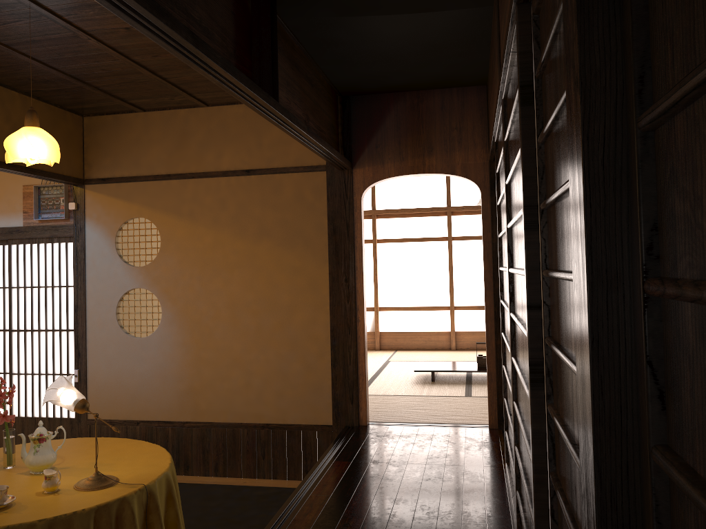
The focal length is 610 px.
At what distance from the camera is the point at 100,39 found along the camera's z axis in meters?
3.58

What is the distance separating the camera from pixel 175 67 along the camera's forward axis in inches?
162

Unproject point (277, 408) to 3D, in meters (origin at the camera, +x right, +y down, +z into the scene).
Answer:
(-0.60, 1.29, 4.88)

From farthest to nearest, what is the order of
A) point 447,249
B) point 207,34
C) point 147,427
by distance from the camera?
point 447,249
point 147,427
point 207,34

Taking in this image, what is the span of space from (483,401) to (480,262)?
301 inches

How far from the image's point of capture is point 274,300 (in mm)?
4909

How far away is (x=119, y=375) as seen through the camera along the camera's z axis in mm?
5152

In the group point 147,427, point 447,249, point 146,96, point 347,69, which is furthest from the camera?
point 447,249

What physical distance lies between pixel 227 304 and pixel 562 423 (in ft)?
12.4

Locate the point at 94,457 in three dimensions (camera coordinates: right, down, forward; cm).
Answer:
(-139, 113, 327)

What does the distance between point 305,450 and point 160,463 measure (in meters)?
1.86

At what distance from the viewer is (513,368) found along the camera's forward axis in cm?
267

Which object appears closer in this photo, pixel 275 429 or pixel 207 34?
pixel 207 34

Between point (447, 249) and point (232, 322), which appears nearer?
point (232, 322)

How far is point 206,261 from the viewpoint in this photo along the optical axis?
5.03m

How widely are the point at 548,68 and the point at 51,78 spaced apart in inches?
149

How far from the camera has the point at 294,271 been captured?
488 centimetres

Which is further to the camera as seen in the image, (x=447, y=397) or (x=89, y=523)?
(x=447, y=397)

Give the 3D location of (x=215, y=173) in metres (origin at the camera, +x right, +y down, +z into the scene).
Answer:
(-1.13, -0.60, 5.03)

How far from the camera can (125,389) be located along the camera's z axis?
5.14 meters

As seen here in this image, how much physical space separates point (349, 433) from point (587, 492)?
3.89 meters

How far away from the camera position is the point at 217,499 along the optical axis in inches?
176

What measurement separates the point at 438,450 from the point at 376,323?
4.90m
